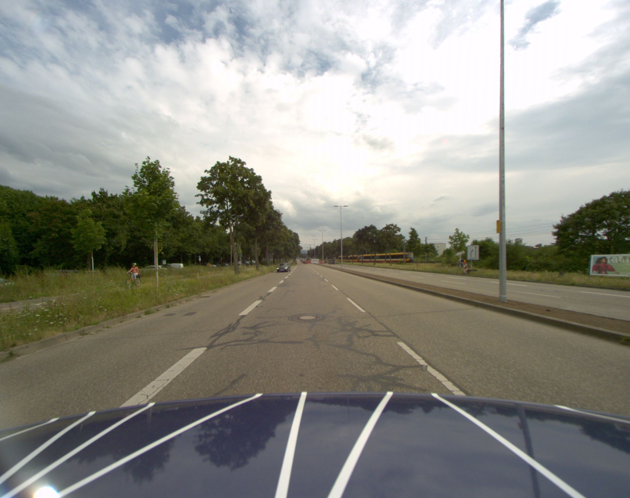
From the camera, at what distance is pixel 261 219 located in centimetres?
2731

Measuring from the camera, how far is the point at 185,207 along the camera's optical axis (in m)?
54.4

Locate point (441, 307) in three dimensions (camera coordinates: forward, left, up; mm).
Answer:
(9223, -4538, -2123)

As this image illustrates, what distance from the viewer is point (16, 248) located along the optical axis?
25.0 metres

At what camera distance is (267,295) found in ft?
41.5

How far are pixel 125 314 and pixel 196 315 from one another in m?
2.08

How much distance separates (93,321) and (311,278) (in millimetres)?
20441

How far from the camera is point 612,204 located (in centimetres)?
3620

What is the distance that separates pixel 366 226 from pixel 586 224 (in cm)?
3940

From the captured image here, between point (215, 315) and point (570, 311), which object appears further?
point (570, 311)

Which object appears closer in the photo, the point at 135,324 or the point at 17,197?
the point at 135,324

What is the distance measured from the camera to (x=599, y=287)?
53.3ft

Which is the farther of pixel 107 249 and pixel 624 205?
pixel 624 205

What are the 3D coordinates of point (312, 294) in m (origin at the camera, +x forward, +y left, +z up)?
(13.71, 0.18, -2.49)

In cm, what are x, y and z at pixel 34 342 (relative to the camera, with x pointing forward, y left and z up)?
(492, 586, -195)

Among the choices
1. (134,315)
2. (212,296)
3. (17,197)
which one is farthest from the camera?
(17,197)

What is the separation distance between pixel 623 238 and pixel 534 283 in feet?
83.8

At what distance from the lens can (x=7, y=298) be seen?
969 cm

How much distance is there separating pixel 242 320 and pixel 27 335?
466 centimetres

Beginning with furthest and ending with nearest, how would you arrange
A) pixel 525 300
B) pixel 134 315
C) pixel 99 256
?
1. pixel 99 256
2. pixel 525 300
3. pixel 134 315

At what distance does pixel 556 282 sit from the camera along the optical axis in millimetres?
19023

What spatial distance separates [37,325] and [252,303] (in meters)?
6.17

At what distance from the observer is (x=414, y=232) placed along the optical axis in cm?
4351
